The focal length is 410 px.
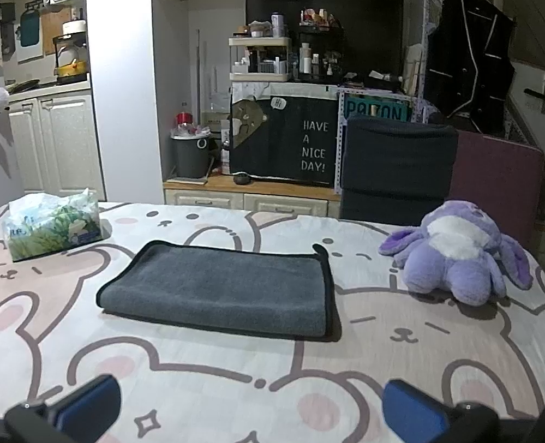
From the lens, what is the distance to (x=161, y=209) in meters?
0.806

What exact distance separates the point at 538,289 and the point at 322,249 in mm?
381

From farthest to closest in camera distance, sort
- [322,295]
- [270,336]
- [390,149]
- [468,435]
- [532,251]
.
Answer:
[532,251] > [390,149] > [322,295] > [270,336] > [468,435]

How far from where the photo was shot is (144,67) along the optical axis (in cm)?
214.2

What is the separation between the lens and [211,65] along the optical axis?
2.546 metres

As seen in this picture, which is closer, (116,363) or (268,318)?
(116,363)

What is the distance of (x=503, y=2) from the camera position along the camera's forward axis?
1.660m

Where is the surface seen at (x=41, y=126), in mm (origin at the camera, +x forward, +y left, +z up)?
(2406, 1545, 708)

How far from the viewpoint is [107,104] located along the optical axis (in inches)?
89.48

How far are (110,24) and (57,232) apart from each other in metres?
1.934

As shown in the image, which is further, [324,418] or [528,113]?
[528,113]

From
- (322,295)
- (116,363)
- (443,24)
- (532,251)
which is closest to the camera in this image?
(116,363)

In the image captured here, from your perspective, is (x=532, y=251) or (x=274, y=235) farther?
(x=532, y=251)

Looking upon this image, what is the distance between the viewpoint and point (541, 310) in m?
0.520

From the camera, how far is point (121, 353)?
16.91 inches

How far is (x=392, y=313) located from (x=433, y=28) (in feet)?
5.972

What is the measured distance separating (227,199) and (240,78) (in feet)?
2.358

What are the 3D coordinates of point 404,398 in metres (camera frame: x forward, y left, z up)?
(0.112, -0.042, -0.053)

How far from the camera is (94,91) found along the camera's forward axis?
88.40 inches

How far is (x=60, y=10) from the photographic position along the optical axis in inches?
91.47

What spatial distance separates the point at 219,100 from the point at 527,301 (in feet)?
7.937

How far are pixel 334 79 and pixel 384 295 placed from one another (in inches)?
72.37

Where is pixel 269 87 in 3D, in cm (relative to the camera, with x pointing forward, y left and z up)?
(219.4, 1.3, 75.4)
